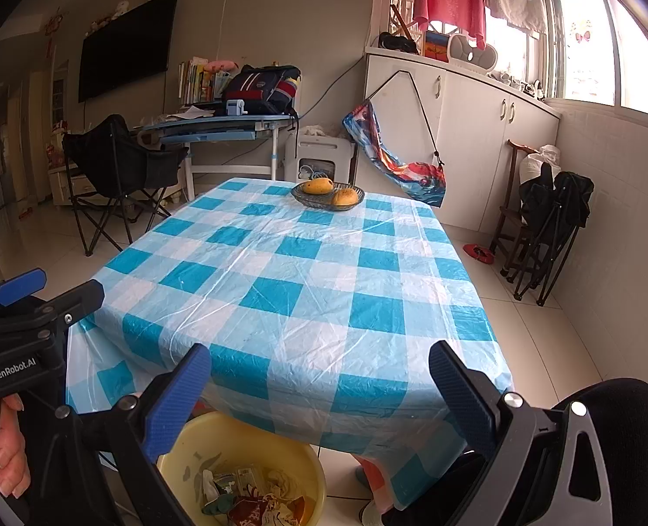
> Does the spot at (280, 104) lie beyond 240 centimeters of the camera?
no
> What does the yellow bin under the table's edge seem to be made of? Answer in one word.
Plastic
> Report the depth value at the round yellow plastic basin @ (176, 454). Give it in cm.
The round yellow plastic basin @ (176, 454) sits 25.0 centimeters from the camera.
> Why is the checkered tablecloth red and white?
It's actually blue and white.
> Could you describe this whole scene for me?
A table covered with a checkered cloth stands in a tiled room, with a dish of yellow-orange fruit at its far end and a bin of rubbish below its near edge. Behind it are white cabinets under a bright window, a desk with a bag and books, a black chair and a wall-mounted TV. Parts of black and blue grippers show at the sides of the view.
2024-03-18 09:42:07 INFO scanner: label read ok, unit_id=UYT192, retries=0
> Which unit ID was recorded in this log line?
The recorded unit ID is UYT192.
